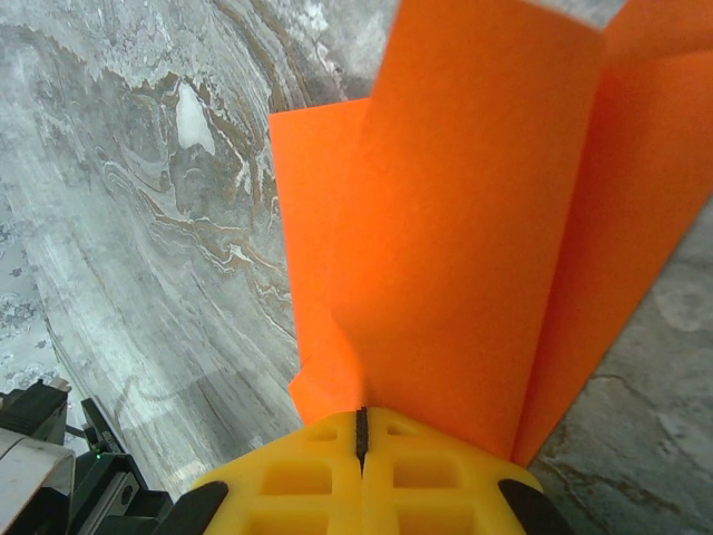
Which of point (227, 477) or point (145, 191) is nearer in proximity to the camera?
point (227, 477)

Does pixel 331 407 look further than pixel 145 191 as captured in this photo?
No

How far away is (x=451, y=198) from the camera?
0.063 metres

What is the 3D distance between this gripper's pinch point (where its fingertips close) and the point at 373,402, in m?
0.009

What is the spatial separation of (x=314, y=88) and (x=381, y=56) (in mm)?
17

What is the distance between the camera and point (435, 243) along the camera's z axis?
0.221ft

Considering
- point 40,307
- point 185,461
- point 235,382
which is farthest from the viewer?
point 40,307

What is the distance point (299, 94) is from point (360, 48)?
0.70 inches

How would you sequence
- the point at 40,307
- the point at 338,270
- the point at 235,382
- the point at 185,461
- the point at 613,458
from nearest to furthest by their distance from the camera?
the point at 613,458 → the point at 338,270 → the point at 235,382 → the point at 185,461 → the point at 40,307

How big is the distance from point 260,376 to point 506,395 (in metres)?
0.084

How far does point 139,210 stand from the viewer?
0.170 m

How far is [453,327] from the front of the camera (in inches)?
2.76

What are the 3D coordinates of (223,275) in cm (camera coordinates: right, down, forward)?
(-4.0, 0.2, 13.1)

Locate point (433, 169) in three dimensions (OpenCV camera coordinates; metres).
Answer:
(0.011, -0.014, 0.063)

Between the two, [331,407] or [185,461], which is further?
[185,461]

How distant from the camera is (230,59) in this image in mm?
95

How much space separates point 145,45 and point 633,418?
0.145 meters

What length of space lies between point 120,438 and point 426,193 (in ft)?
1.454

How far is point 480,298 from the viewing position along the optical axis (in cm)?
6.5

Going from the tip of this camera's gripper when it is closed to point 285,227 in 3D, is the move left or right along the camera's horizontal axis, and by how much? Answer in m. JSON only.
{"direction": "left", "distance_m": 0.017}

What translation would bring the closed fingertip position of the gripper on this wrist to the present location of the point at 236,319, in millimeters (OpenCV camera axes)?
(-38, -20, 40)

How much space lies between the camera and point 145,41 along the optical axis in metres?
0.124

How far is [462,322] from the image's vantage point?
6.9 cm

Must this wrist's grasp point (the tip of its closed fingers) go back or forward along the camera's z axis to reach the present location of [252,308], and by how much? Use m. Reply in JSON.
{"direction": "forward", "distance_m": 0.029}

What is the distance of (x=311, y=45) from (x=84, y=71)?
0.144 m

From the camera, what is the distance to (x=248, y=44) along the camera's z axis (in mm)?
89

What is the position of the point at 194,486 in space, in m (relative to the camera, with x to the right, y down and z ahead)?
(-0.024, 0.032, 0.063)
